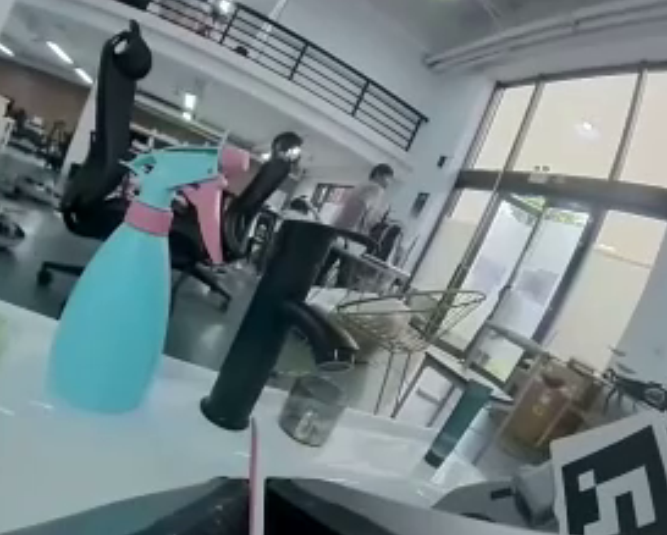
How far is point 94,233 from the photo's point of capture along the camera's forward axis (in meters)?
1.232

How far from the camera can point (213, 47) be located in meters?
4.909

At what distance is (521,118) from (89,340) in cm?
637.4

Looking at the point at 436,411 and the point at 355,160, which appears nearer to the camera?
the point at 436,411

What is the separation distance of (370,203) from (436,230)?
3.850ft

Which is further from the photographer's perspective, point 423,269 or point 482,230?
point 423,269

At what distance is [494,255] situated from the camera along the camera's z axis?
5007 millimetres

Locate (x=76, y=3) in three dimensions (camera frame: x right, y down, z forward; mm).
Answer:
(-3456, -3976, 3934)

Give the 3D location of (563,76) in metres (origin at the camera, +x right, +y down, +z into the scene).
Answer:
(3.397, -2.747, 4.887)

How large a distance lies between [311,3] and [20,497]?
23.447 feet

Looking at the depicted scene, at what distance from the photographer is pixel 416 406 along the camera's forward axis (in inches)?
76.51

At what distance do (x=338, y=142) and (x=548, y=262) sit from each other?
12.130ft

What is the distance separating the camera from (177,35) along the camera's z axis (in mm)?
4651

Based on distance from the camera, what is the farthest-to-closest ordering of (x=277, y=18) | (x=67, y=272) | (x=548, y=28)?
(x=277, y=18) > (x=548, y=28) > (x=67, y=272)

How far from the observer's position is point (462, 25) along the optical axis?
18.926ft

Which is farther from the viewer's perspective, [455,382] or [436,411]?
[436,411]

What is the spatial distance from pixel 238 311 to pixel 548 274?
3718 millimetres

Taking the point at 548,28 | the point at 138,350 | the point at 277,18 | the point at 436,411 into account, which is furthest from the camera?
the point at 277,18

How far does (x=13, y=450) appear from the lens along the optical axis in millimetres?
145

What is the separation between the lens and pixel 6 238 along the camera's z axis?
1.271 m

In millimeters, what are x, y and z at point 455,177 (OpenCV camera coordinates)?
(1976, -1449, 5955)

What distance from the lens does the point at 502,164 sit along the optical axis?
5.386 m

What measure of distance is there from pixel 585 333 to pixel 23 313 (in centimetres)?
448.2
